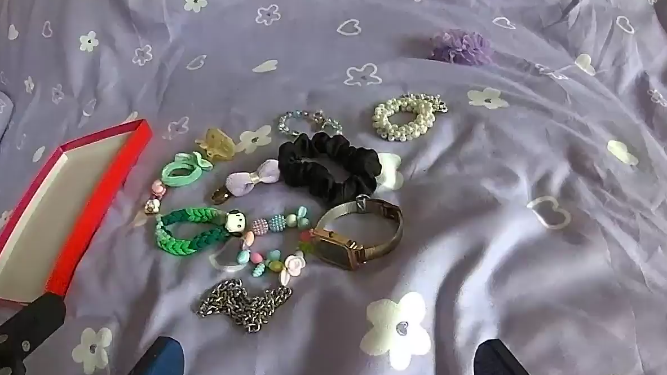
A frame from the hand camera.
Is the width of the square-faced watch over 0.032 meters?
Yes.
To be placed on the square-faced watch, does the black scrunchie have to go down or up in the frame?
Down.
